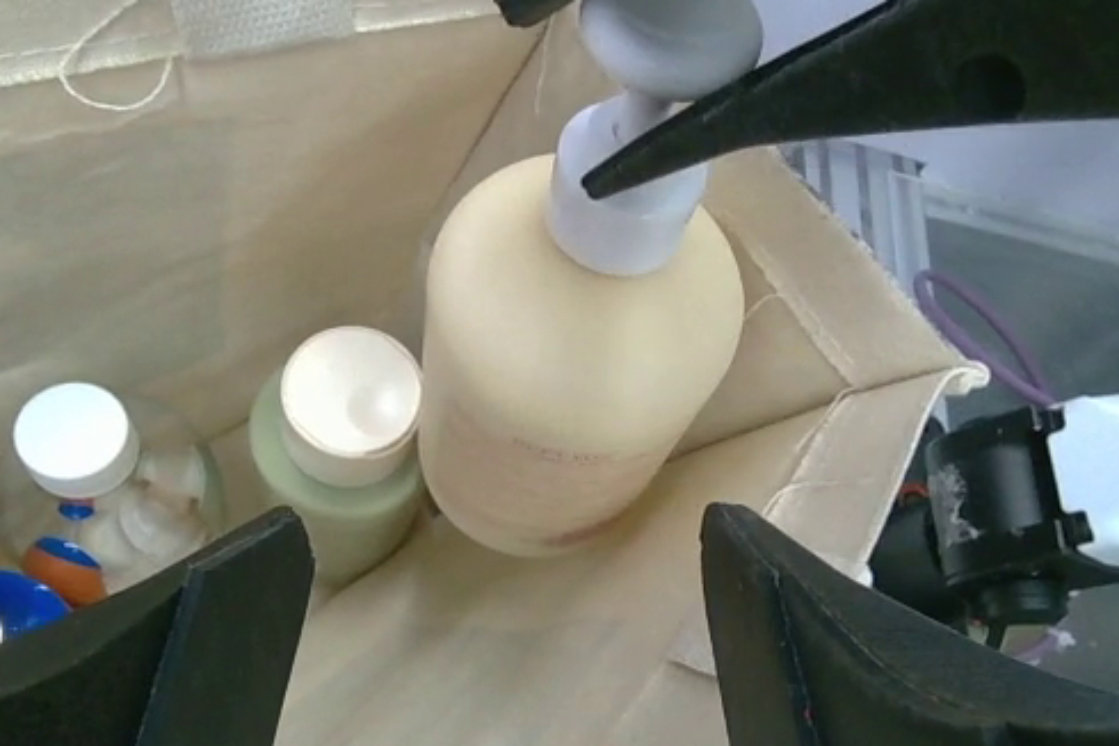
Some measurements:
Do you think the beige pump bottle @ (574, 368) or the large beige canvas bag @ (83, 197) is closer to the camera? beige pump bottle
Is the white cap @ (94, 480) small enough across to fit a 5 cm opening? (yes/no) yes
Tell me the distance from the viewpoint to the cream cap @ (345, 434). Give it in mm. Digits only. 290
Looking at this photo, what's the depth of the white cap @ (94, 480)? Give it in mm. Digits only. 258
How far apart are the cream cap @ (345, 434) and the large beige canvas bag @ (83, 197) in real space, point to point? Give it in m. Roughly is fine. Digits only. 0.10
